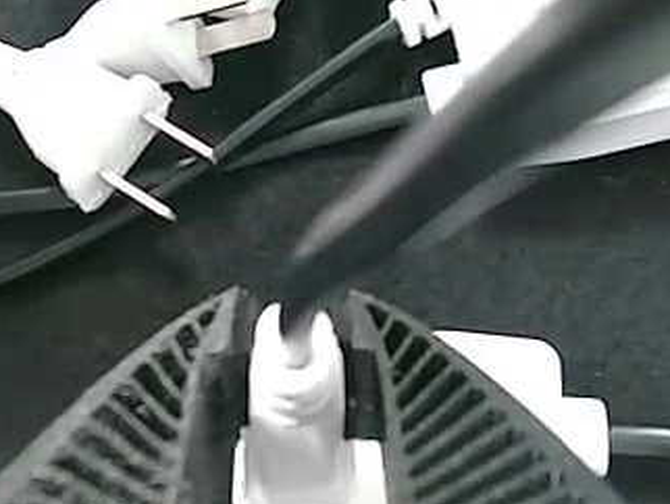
Q: the camera and point (525, 265) more than 5 inches apart?
A) No
B) Yes
A: B) Yes
Q: Need depth of point (254, 42) from the camera.
A) 3.3 inches
B) 33.1 inches
C) 15.3 inches
D) 7.1 inches
A: D) 7.1 inches
Q: For point (200, 359) and point (40, 409), whose distance to the camera is larger?
A) point (200, 359)
B) point (40, 409)
A: B) point (40, 409)
Q: For this image, determine the depth of point (591, 211).
A) 2.9 inches
B) 6.4 inches
C) 9.6 inches
D) 4.3 inches
A: B) 6.4 inches
Q: Using depth, how far is point (525, 265) from point (127, 328)?
A) 1.8 inches
B) 2.8 inches
A: B) 2.8 inches
Q: Point (96, 157) is how far from the camera?
A) 6.4 inches
B) 13.1 inches
C) 9.2 inches
A: A) 6.4 inches
Q: I want to know how far point (127, 328) is from the camera.
A) 3.2 inches
B) 6.7 inches
C) 0.7 inches
D) 1.5 inches
A: B) 6.7 inches
